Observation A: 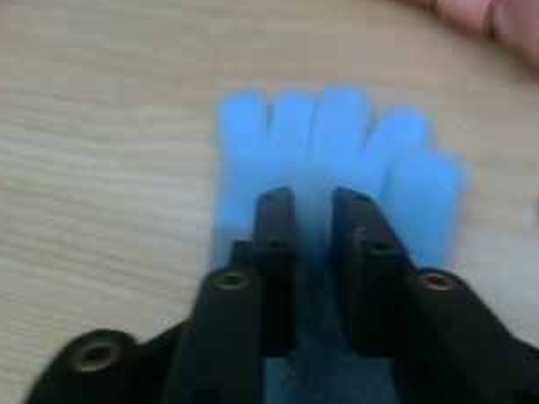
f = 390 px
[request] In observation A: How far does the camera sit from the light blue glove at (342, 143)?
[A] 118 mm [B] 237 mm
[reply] [A] 118 mm
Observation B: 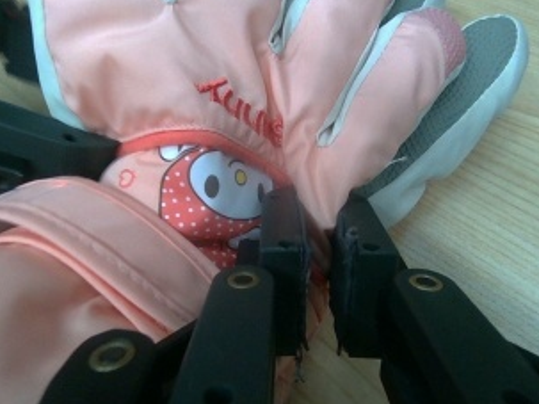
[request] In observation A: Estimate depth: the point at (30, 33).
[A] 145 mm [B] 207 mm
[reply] [B] 207 mm
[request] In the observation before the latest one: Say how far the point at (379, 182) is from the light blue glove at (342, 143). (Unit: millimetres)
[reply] 18 mm
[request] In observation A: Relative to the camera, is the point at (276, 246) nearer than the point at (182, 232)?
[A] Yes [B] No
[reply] [A] Yes
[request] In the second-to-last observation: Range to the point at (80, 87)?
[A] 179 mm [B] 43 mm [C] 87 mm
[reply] [A] 179 mm
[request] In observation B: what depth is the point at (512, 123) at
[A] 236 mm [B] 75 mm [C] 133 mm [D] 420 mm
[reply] [C] 133 mm
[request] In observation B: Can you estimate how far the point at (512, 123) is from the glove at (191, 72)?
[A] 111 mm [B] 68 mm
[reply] [A] 111 mm
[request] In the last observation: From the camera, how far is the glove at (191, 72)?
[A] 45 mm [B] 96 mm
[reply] [B] 96 mm
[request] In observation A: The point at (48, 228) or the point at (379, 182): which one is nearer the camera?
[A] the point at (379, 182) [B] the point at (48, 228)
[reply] [A] the point at (379, 182)
